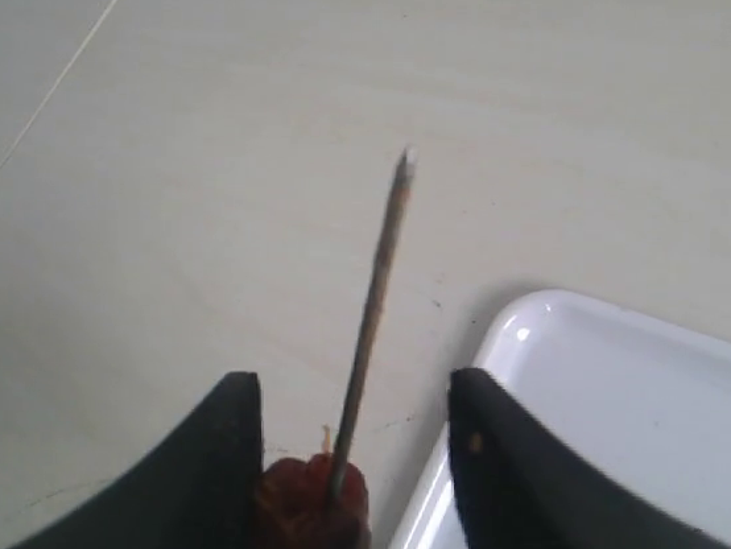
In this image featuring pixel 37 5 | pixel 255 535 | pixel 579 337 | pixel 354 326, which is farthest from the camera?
pixel 37 5

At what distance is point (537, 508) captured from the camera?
7.6cm

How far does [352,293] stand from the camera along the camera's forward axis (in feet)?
1.219

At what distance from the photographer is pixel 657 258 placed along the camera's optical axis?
0.311m

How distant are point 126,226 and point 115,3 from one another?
0.884 feet

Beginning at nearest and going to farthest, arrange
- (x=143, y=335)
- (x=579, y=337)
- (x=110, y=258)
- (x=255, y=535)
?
(x=255, y=535) < (x=579, y=337) < (x=143, y=335) < (x=110, y=258)

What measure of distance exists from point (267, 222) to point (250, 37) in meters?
0.178

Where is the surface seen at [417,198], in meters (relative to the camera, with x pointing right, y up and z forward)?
(0.031, 0.044, 0.379)

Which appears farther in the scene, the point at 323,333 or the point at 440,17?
the point at 440,17

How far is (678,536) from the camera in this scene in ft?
0.230

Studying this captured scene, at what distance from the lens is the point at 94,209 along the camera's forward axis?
49.7 cm

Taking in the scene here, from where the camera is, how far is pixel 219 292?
413 mm

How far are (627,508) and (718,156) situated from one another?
0.961 ft

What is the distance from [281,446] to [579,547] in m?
0.299

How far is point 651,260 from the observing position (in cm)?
31.2

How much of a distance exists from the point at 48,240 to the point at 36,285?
0.124ft

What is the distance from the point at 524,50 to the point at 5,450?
0.419m

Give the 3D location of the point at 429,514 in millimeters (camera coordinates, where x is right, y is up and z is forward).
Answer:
(29, -107, 302)

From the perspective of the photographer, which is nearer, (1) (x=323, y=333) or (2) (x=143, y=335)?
(1) (x=323, y=333)

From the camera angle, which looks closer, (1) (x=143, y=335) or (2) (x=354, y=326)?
(2) (x=354, y=326)

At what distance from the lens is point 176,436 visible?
3.65 inches

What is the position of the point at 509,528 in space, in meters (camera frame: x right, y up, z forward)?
(0.018, -0.032, 0.087)

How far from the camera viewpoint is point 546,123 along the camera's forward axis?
365mm
